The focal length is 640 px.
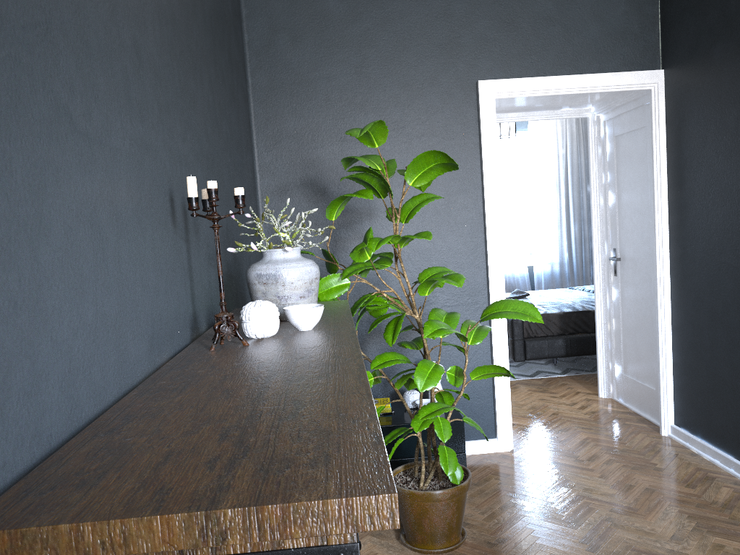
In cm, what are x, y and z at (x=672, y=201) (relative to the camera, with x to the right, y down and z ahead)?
(183, -52, 389)

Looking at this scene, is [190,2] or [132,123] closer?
[132,123]

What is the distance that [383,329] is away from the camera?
12.9ft

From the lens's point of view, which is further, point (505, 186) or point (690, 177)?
point (505, 186)

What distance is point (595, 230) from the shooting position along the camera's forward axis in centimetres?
492

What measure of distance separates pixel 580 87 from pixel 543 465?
88.9 inches

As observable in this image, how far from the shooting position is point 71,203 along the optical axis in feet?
3.46

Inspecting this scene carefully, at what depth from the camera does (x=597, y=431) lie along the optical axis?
168 inches

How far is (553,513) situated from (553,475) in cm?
48

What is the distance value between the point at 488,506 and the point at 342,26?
9.20ft

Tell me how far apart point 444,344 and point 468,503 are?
3.08 ft

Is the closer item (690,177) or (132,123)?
(132,123)

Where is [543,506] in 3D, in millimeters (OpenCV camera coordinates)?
(873, 1098, 3220)

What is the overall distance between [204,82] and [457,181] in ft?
6.28

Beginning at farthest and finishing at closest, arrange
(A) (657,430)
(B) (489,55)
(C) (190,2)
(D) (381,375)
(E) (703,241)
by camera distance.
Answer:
(A) (657,430) > (B) (489,55) > (E) (703,241) > (D) (381,375) > (C) (190,2)

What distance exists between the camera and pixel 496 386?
156 inches

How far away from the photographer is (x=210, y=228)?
89.2 inches

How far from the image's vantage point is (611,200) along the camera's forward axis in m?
4.78

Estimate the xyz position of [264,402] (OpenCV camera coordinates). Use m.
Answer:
(-0.18, 0.19, 1.07)

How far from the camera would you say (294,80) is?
3777 mm

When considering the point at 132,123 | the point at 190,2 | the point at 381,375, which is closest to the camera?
the point at 132,123

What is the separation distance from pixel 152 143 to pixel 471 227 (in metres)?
2.61

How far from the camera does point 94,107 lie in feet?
3.92
